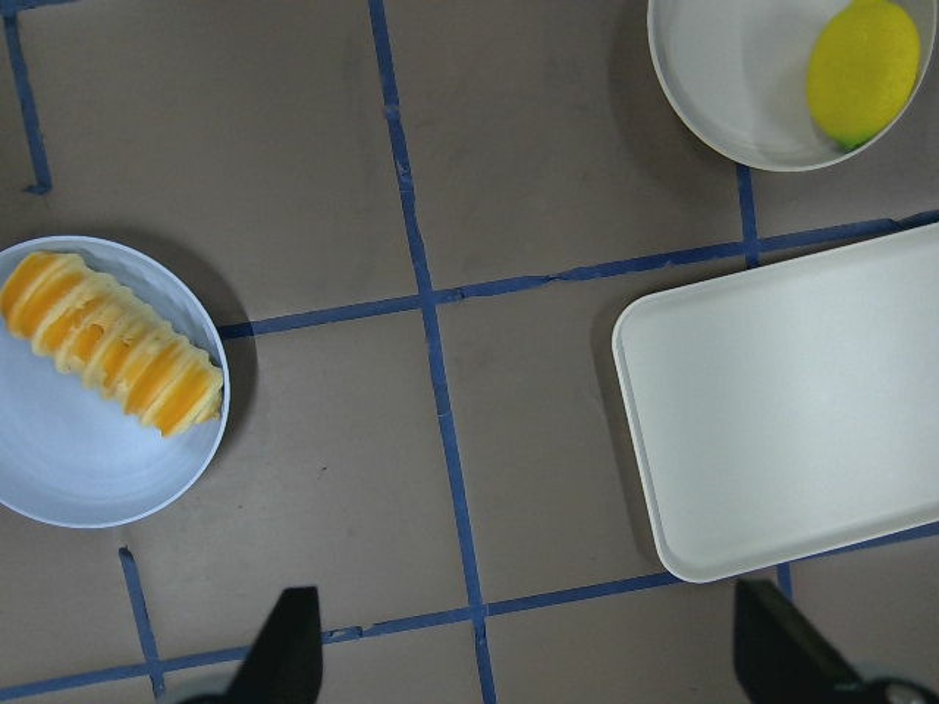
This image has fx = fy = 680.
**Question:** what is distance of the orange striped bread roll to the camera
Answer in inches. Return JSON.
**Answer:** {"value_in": 17.1}

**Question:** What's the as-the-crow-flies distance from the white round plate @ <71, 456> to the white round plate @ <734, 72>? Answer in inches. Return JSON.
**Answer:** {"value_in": 21.3}

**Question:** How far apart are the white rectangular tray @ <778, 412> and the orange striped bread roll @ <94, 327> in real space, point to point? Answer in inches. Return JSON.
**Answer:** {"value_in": 18.9}

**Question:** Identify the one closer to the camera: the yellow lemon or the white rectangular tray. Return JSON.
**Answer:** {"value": "yellow lemon"}

